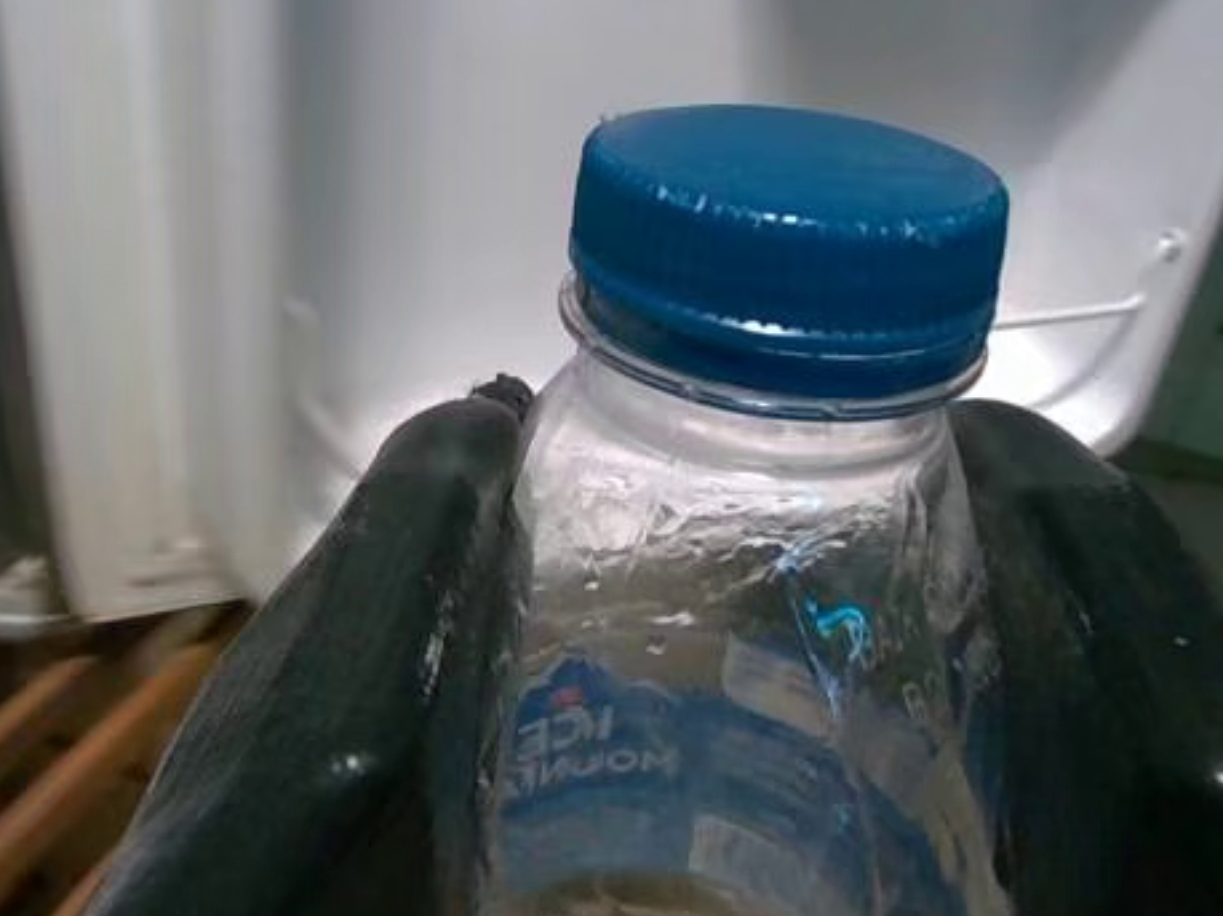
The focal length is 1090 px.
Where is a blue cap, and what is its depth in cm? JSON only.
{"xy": [789, 252], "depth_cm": 6.7}
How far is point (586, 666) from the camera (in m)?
0.082
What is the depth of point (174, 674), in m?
0.340
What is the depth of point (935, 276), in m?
0.068
